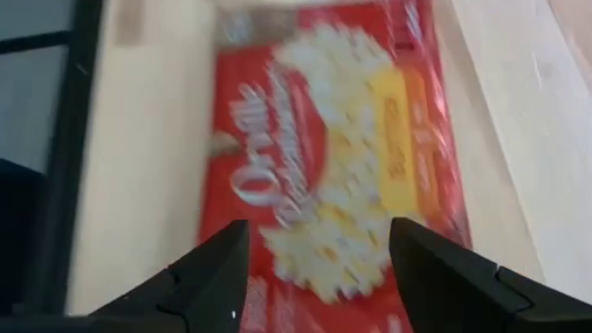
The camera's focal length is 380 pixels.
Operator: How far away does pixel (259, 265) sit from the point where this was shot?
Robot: 5.0 inches.
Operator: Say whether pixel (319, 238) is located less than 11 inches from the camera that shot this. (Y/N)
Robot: Y.
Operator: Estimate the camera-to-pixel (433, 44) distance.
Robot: 6.4 inches.
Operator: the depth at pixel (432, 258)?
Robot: 3.2 inches.
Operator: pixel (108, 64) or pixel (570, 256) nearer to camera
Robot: Pixel (570, 256).
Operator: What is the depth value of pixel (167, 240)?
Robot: 6.1 inches.
